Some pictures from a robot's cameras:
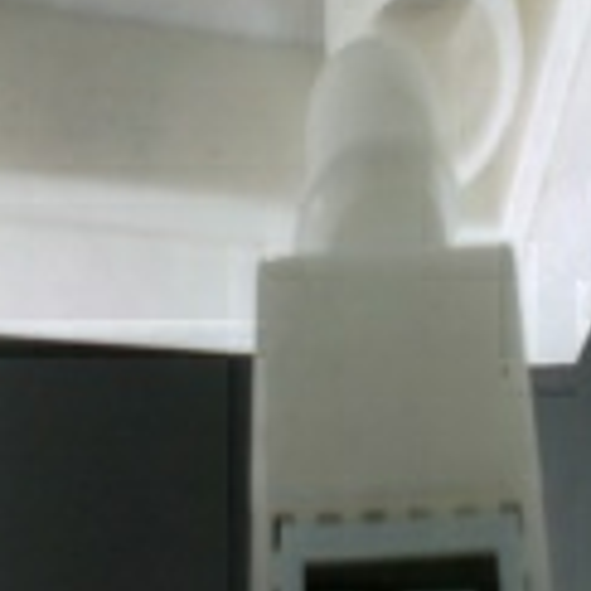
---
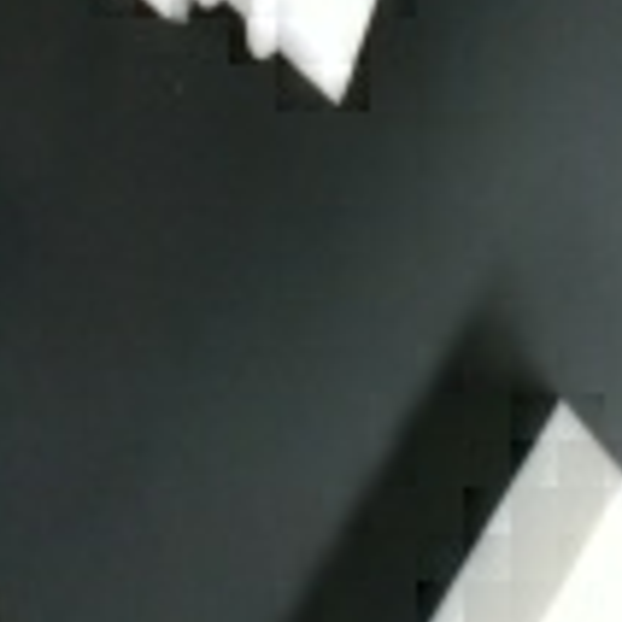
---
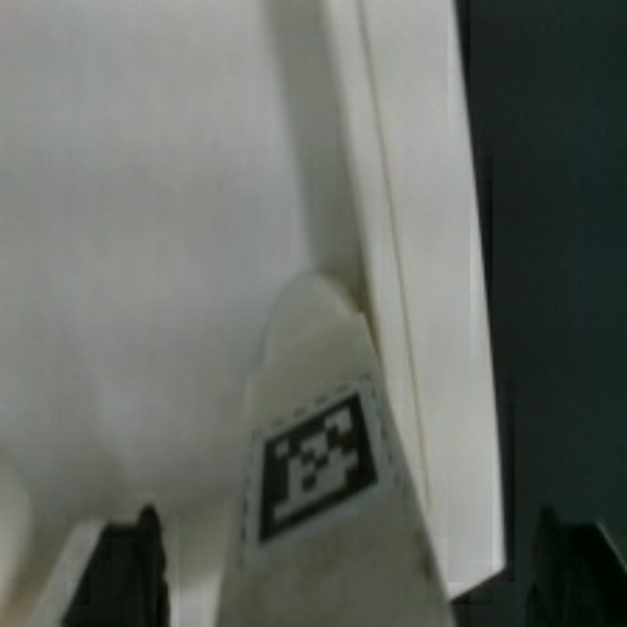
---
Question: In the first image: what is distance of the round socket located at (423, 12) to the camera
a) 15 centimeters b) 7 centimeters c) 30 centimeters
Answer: a) 15 centimeters

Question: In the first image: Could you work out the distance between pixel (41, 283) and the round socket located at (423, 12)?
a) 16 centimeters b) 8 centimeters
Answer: b) 8 centimeters

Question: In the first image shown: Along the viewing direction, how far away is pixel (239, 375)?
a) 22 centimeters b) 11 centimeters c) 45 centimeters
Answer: a) 22 centimeters

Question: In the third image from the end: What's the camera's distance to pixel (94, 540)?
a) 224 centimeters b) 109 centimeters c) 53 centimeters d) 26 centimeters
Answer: d) 26 centimeters

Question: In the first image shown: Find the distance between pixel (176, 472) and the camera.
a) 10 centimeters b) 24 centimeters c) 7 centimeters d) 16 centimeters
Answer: b) 24 centimeters

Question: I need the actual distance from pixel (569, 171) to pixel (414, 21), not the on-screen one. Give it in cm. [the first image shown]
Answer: 3 centimeters

